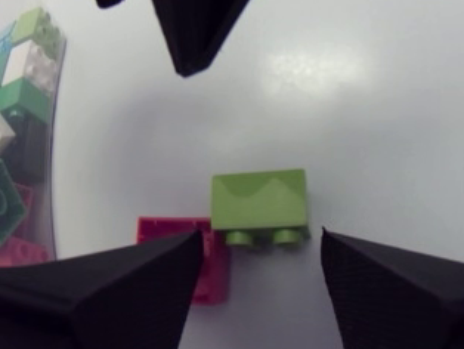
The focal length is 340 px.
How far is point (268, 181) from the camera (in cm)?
10.9
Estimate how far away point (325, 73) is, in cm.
15.7
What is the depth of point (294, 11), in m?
0.175
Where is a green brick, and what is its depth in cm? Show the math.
Location: (260, 198)
Edges: (212, 211), (307, 205)
Size in the image = sqrt((307 - 212)^2 + (211 - 205)^2) = 95 px
Physical size: about 3.1 cm
Distance from the camera = focal length * physical size / size in the image = 340 * 3.1 / 95 = 11.1 cm
